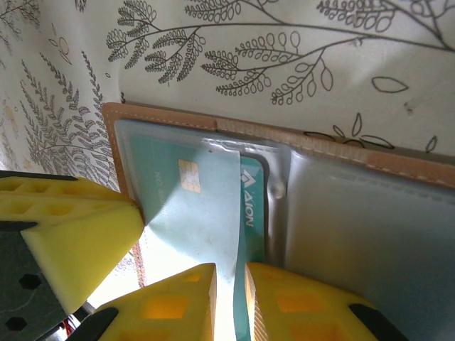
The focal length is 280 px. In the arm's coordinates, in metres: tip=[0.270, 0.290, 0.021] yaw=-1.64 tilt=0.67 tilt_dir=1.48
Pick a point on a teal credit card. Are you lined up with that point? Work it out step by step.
Teal credit card: pixel (252, 248)
Where the gripper would land if lowered straight down: (242, 266)
Error right in the picture ~ 0.004 m
Error up in the picture ~ 0.010 m
Picture right, in the arm's axes = (cos(yaw), sin(yaw)) = (cos(-1.64), sin(-1.64)) = (-0.069, -0.998)
Picture up, in the arm's axes = (-sin(yaw), cos(yaw)) = (0.998, -0.069)
Move = error right * picture right + error up * picture up = 0.004 * (-0.069, -0.998) + 0.010 * (0.998, -0.069) = (0.010, -0.005) m
Goal = tip + move = (0.270, 0.290) + (0.010, -0.005) = (0.280, 0.285) m
Length of the move = sqrt(0.010**2 + (-0.005)**2) = 0.011 m
Lined up (within 0.02 m)? 0.011 < 0.02, so yes
